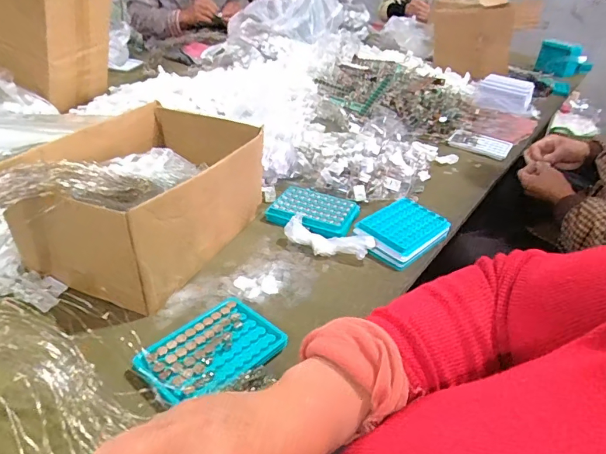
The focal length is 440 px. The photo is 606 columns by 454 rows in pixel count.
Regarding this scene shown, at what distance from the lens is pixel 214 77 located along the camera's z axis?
114.5 centimetres

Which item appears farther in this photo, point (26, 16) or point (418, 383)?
point (26, 16)

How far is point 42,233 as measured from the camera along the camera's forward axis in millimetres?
507

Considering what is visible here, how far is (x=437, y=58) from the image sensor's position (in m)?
1.642

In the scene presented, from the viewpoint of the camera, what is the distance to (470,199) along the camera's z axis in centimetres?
81.8

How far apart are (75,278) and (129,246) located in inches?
4.90

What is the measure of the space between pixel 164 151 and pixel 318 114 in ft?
1.841

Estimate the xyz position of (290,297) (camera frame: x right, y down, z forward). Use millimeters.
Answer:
(-15, 90, 558)

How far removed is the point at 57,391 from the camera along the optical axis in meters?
0.391

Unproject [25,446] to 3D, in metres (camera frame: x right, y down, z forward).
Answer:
(-0.225, 0.179, 0.369)

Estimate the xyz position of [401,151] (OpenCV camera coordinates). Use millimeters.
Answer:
(190, -146, 839)

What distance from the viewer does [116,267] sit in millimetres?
495

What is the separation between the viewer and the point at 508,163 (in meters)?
0.963

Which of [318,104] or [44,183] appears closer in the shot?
[44,183]

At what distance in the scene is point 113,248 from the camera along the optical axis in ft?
1.575

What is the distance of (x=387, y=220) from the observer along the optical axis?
2.148 feet

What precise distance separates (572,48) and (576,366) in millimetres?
1737

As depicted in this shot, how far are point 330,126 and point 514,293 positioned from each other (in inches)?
29.29

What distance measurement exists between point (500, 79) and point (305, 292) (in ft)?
3.173

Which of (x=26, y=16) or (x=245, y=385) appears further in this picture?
(x=26, y=16)

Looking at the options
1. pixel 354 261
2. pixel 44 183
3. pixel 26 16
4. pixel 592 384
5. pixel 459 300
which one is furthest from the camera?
pixel 26 16

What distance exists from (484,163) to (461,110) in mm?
229

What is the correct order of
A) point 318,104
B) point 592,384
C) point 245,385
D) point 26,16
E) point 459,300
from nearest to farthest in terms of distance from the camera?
1. point 592,384
2. point 459,300
3. point 245,385
4. point 26,16
5. point 318,104
